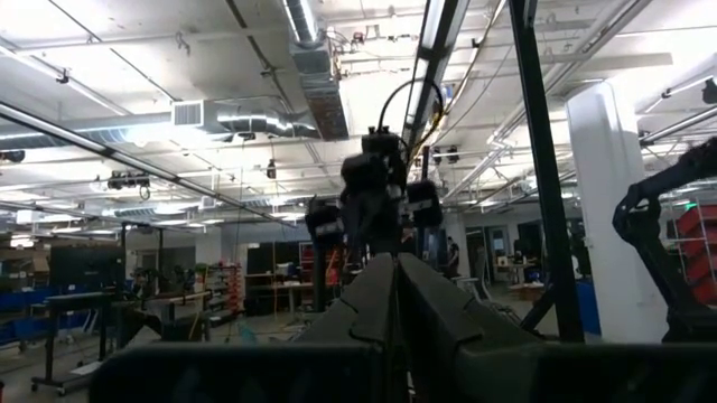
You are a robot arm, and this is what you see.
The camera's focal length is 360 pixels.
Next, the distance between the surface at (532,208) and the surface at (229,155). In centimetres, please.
They're about 402.4 centimetres apart.
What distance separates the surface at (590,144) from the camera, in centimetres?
Its depth is about 314.0 centimetres.
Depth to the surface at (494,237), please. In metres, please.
Approximately 4.750 metres.
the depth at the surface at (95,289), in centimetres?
I'd estimate 386.0 centimetres.
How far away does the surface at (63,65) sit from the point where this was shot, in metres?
Close to 2.725 metres.
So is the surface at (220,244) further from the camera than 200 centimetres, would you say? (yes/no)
yes
